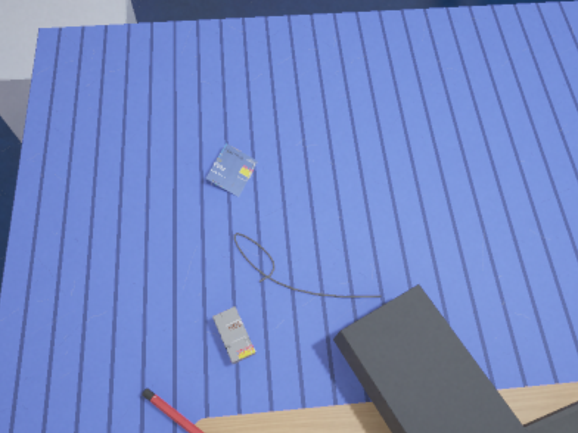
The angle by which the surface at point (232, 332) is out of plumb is 90 deg.
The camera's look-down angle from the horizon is 66 deg.
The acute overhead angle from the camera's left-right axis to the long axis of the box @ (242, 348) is 64 deg.
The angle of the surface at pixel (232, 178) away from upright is 74 deg.
